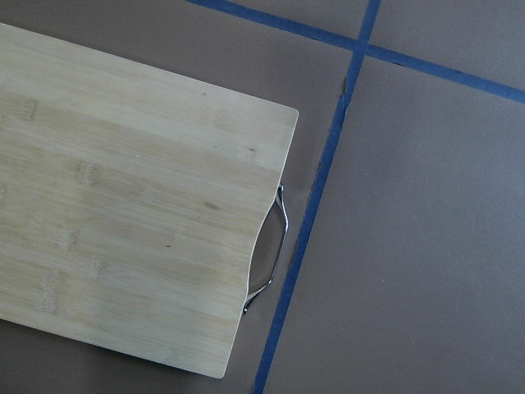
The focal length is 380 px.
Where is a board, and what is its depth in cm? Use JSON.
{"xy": [141, 170], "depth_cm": 32.1}
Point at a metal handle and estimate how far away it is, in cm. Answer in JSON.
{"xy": [280, 201], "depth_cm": 33.4}
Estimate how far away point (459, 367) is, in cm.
34.3
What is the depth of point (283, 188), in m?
0.336
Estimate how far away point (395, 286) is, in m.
0.341
